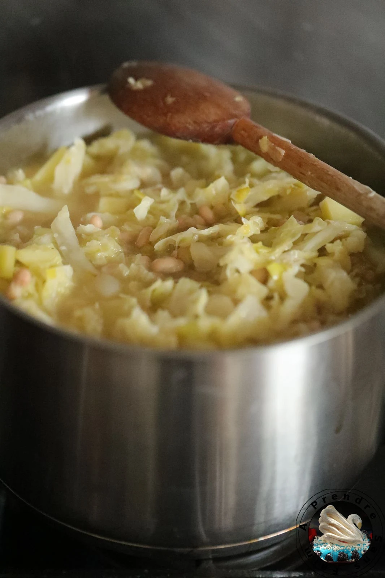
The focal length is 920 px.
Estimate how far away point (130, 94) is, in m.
0.593
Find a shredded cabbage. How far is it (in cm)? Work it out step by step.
Location: (70, 242)
Edges: (57, 213), (85, 270)
Size in the image = √((85 − 57)² + (270 − 213)²) = 64 px
Real size ≈ 3.6 cm
Depth = focal length × real size ÷ size in the image = 920 × 3.6 ÷ 64 = 51.8 cm
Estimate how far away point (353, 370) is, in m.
0.447
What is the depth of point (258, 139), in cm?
55.4
